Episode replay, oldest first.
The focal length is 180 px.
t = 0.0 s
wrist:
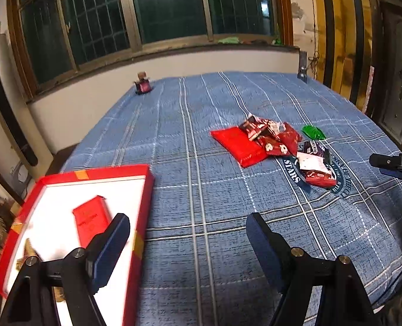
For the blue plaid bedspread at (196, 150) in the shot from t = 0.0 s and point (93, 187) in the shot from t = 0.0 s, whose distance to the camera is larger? blue plaid bedspread at (196, 150) in the shot from t = 0.0 s
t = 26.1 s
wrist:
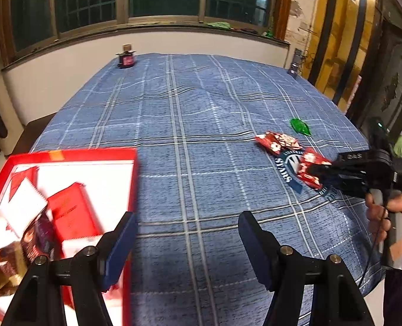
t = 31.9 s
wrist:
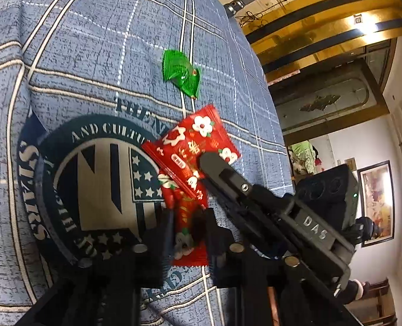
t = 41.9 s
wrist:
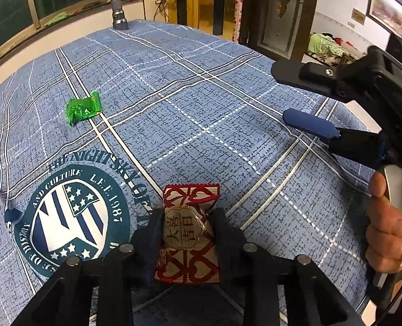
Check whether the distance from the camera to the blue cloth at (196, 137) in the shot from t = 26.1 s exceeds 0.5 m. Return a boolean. False
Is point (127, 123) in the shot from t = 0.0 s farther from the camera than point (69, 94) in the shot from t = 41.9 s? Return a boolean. True
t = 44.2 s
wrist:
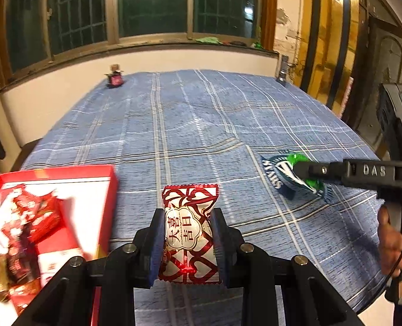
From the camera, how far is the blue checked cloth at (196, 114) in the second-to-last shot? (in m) 0.187
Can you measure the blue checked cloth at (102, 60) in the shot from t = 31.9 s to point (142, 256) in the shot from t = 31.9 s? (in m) 0.140
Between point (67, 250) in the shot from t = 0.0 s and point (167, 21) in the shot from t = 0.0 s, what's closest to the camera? point (67, 250) in the shot from t = 0.0 s
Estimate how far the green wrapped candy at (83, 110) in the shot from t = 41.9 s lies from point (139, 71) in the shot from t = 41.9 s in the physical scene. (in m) 0.097
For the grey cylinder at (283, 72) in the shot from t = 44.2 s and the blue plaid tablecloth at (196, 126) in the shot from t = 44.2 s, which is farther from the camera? grey cylinder
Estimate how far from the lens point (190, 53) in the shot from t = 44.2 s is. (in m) 1.231
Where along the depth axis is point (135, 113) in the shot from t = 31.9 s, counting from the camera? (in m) 0.129
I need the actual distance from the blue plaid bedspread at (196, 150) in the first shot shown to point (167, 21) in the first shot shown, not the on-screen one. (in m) 1.454
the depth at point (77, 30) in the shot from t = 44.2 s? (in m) 1.015
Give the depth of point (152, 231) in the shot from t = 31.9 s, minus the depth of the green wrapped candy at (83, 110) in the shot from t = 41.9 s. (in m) -0.087
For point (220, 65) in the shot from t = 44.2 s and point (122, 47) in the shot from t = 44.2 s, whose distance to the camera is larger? point (220, 65) in the shot from t = 44.2 s
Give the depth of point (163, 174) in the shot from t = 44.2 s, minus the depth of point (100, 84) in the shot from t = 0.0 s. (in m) -1.051
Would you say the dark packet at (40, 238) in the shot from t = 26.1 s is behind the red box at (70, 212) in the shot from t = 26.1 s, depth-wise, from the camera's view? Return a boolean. False
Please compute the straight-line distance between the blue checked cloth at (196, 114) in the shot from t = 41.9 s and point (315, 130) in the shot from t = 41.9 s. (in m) 0.124
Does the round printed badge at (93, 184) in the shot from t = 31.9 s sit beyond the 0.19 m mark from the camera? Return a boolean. False
